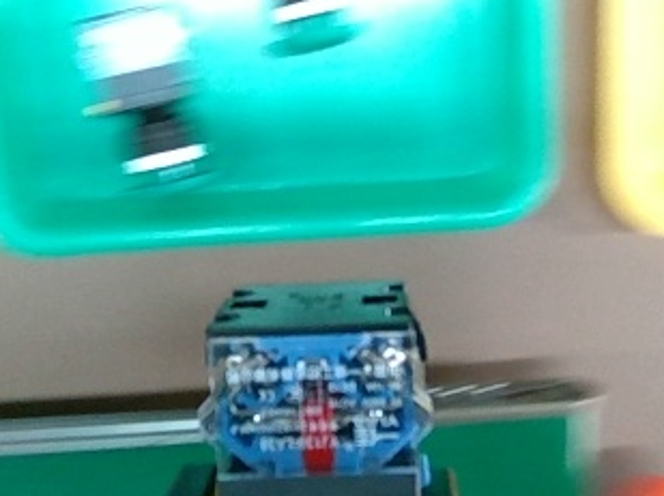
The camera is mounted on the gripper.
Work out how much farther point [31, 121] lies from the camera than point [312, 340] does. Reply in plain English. Roughly 23.7 centimetres.
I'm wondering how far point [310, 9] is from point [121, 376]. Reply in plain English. They're about 19.6 centimetres apart.
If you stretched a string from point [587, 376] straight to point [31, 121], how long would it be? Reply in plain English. It's about 29.2 centimetres.
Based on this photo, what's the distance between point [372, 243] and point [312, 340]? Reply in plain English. It comes to 26.1 centimetres.
